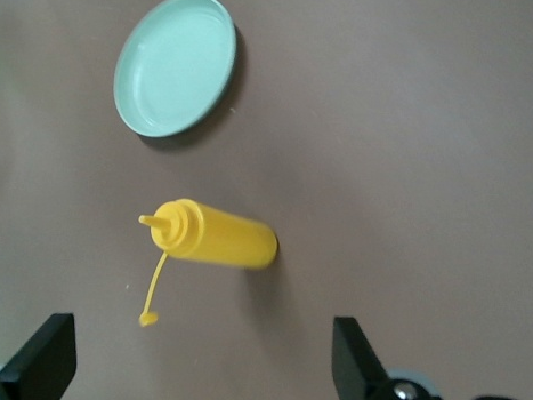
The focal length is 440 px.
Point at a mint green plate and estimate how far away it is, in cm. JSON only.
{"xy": [174, 69], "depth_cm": 59.8}
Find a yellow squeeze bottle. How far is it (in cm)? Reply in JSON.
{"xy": [192, 231], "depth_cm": 34.3}
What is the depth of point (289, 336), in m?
0.428
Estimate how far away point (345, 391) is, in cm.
13.0
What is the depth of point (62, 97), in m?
0.733
